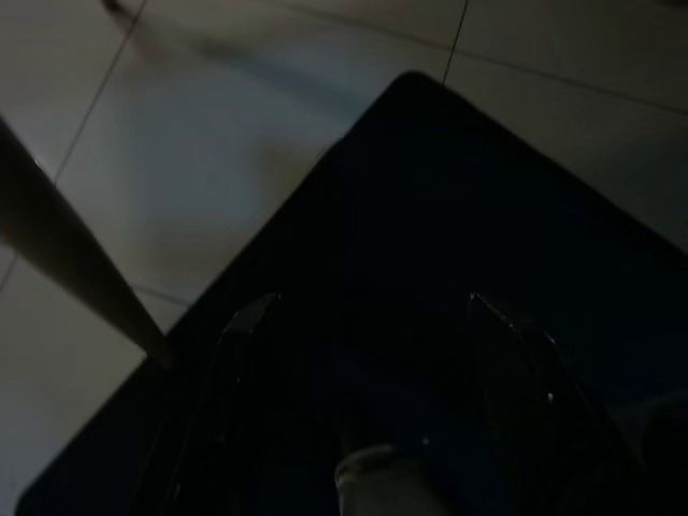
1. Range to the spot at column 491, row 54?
82.8 cm
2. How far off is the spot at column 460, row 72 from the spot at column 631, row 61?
35.0 cm
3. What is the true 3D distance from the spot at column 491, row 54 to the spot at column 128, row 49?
68.5 cm
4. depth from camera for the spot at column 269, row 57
80.3 cm
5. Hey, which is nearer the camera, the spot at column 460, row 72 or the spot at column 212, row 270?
the spot at column 212, row 270
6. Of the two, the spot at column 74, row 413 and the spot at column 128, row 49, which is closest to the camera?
the spot at column 74, row 413
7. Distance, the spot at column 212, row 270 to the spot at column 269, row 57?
41.8 cm
